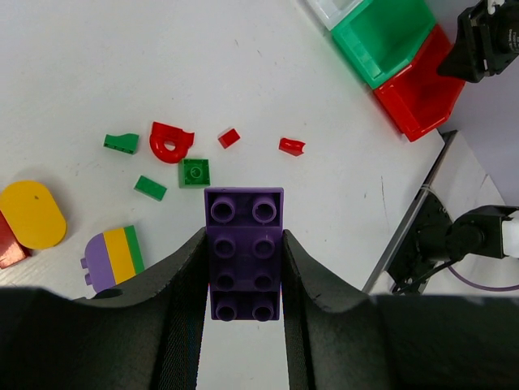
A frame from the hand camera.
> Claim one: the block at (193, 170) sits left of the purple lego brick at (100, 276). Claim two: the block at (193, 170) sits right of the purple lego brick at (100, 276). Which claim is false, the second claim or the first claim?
the first claim
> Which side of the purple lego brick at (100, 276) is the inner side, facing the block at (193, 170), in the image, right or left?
right
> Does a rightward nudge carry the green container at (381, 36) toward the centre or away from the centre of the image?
away from the centre
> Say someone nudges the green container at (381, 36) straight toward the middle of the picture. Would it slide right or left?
left
